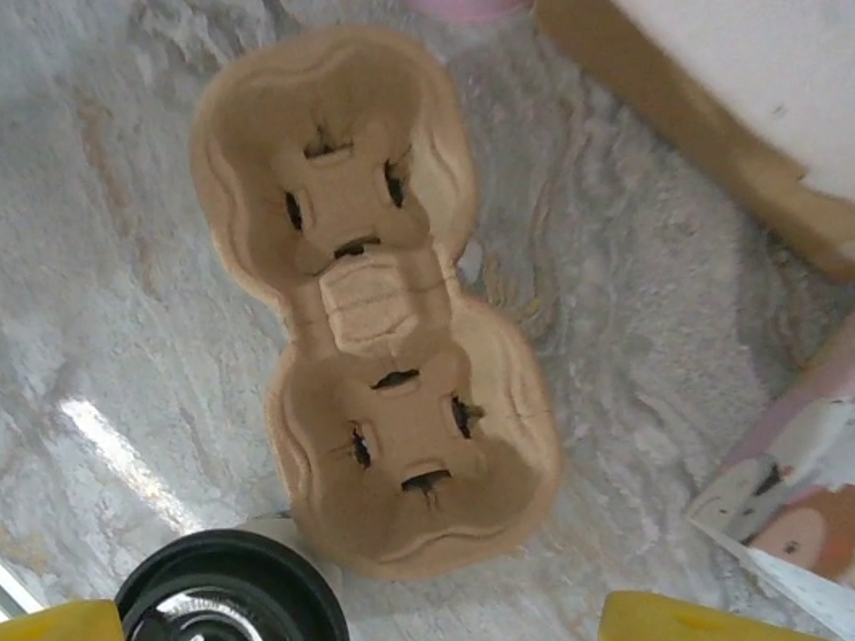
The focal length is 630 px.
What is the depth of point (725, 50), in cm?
28.1
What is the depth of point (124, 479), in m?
0.338
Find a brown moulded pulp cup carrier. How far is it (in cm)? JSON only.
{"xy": [411, 419], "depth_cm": 28.2}
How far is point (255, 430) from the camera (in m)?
0.331
